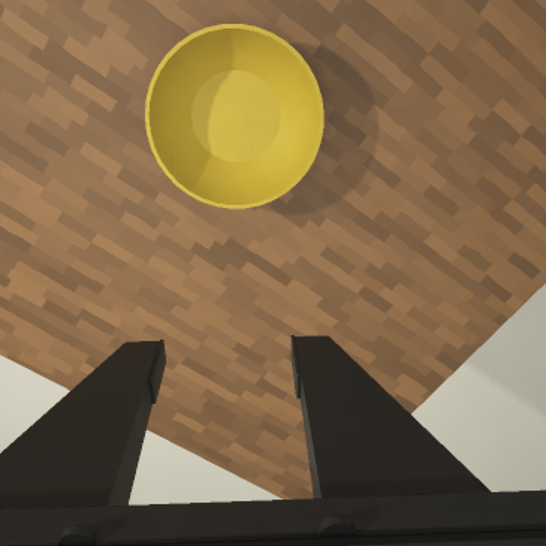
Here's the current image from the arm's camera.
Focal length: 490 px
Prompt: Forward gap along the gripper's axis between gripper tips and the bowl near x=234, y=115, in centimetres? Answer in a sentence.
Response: The approach depth from the fingertips to the bowl near x=234, y=115 is about 31 cm.

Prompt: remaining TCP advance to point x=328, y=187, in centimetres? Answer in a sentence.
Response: The forward distance from the fingertips along the tool axis to point x=328, y=187 is 32 cm.

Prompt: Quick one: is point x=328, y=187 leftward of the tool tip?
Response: No

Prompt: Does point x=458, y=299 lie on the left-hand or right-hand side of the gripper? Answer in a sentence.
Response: Compared with the jaws, point x=458, y=299 is off to the right.

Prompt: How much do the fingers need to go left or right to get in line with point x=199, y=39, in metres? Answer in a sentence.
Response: Taken left-right from the claw, point x=199, y=39 is located 0.03 m to the left.

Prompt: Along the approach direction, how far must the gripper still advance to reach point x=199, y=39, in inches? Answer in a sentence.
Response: The forward offset of point x=199, y=39 from the gripper's fingertips along the gripper's axis is 11 in.

